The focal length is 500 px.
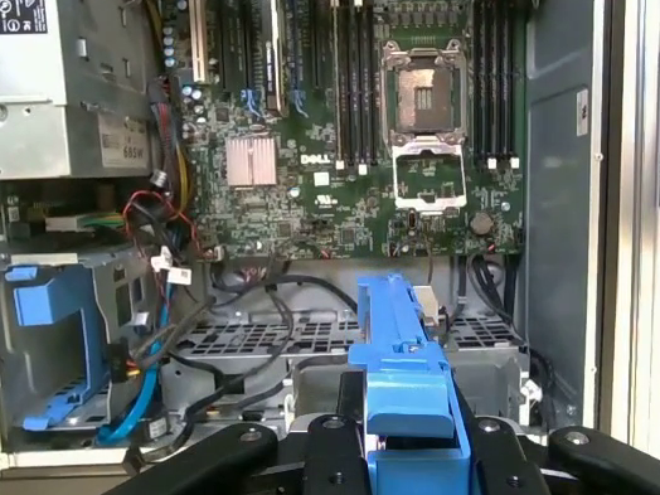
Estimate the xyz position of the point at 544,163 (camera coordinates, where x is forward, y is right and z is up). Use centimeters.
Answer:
(41.0, 18.2, 7.1)

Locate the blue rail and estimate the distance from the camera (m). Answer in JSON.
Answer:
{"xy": [407, 398], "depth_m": 0.113}

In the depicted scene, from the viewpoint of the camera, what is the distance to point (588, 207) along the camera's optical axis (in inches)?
12.59

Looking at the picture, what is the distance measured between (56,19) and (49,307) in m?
0.185

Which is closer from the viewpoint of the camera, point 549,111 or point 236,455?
point 236,455

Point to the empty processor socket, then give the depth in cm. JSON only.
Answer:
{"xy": [423, 87], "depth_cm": 44.3}

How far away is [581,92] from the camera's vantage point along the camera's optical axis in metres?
0.337

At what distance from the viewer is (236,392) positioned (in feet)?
1.332

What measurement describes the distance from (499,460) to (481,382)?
0.317 meters

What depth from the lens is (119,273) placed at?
0.373 m

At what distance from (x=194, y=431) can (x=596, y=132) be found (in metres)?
0.353

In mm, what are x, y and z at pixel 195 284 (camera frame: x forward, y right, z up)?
(465, -122, -33)

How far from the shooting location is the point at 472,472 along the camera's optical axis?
102 mm

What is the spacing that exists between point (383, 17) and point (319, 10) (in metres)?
0.057

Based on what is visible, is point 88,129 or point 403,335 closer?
point 403,335

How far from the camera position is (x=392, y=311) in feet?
0.611

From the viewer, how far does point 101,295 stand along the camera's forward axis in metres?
0.350

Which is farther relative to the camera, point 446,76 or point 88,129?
point 446,76

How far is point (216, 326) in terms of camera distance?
0.487m

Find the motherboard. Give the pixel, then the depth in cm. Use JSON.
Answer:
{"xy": [334, 120], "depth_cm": 45.1}
